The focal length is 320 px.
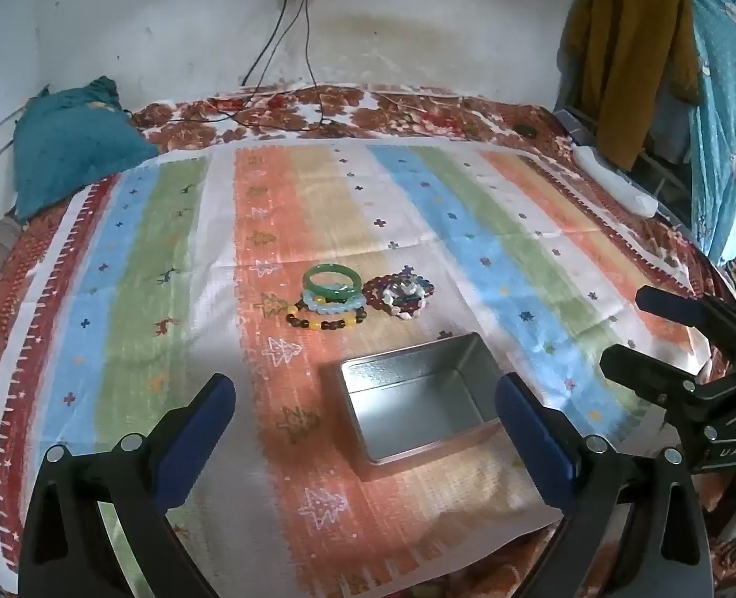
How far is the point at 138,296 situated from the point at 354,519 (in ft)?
1.198

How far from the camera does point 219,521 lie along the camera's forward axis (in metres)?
0.197

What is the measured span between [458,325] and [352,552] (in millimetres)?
284

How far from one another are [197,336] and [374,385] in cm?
20.2

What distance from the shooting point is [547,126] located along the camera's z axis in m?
0.987

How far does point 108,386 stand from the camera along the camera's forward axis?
25.5 centimetres

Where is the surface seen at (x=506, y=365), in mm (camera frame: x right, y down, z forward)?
(158, 76, 336)

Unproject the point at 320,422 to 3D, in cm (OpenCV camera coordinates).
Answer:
(-4.4, 11.5, 28.1)

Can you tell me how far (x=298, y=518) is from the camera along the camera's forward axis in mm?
213

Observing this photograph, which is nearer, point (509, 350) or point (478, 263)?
point (509, 350)

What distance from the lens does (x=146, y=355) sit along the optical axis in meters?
0.293

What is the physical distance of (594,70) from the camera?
766 mm

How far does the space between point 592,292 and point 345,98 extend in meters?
0.868

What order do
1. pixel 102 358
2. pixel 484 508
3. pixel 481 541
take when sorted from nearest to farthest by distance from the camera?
pixel 481 541, pixel 484 508, pixel 102 358

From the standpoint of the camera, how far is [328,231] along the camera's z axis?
47.9 cm

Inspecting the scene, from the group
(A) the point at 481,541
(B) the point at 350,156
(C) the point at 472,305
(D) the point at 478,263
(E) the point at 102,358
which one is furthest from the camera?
(B) the point at 350,156

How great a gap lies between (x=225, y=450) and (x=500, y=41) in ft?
4.733

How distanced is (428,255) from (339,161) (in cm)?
32.6

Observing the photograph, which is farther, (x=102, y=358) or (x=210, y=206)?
(x=210, y=206)

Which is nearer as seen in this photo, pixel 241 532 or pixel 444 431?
pixel 241 532

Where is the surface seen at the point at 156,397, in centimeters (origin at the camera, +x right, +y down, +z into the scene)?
(-21.4, 10.2, 26.3)

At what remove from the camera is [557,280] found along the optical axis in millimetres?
478

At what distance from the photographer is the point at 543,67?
37.86 inches
